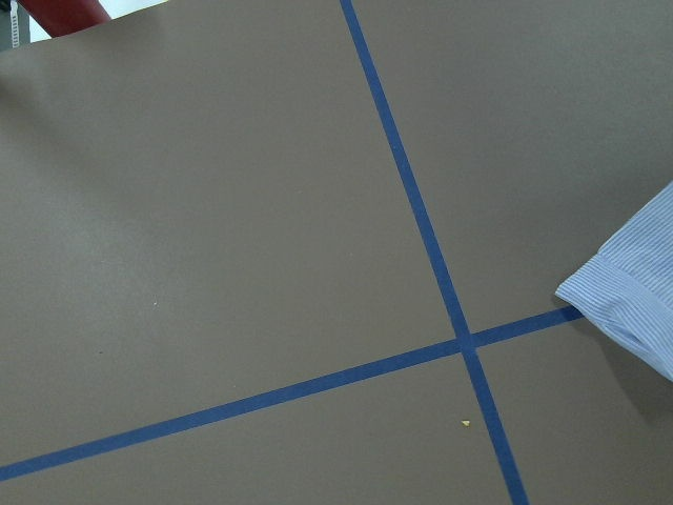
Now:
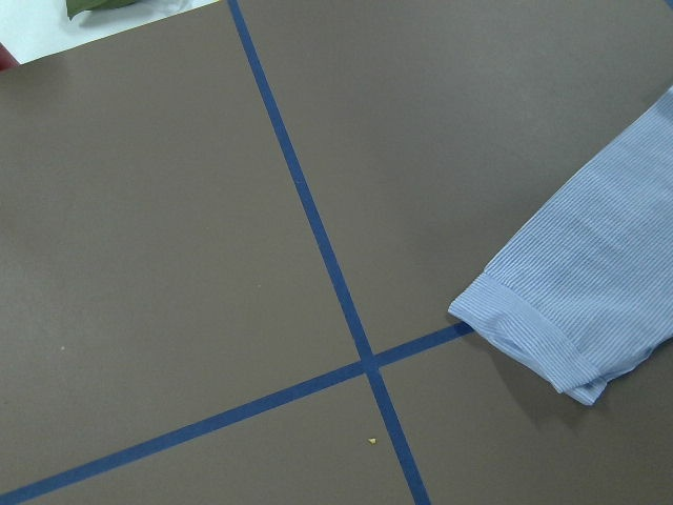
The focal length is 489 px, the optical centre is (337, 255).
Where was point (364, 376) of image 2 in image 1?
[459, 355]
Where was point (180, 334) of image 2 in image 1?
[270, 297]
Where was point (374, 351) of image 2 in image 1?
[472, 330]
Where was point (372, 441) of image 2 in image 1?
[466, 423]
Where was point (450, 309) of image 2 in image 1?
[558, 292]
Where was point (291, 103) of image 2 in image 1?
[390, 60]
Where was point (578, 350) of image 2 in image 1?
out of view
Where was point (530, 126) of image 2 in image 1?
[659, 93]
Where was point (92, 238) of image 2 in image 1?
[183, 195]
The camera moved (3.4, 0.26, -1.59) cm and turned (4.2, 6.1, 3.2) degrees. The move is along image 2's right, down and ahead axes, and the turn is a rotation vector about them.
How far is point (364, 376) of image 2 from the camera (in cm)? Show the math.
In image 1: (459, 355)
Lens distortion: small
Corrected for the turn = (459, 355) rotated by (-4.2, -6.1, -3.2) degrees = (413, 385)
Disparity in x = 413 − 364 = 49 px
Pixels from centre = 413 − 337 = 76 px
Depth = (focal length × move right − pixels from centre × move ahead) / disparity = (489 × 3.4 − 76 × (-1.59)) / 49 = (1662.6 − (-120.84)) / 49 = 1783.44 / 49 = 36.4 cm
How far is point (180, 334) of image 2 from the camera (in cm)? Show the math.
In image 1: (270, 297)
Lens distortion: small
Corrected for the turn = (270, 297) rotated by (-4.2, -6.1, -3.2) degrees = (219, 340)
Disparity in x = 219 − 180 = 39 px
Pixels from centre = 219 − 337 = -118 px
Depth = (focal length × move right − pixels from centre × move ahead) / disparity = (489 × 3.4 − (-118) × (-1.59)) / 39 = (1662.6 − 187.62) / 39 = 1474.98 / 39 = 37.8 cm
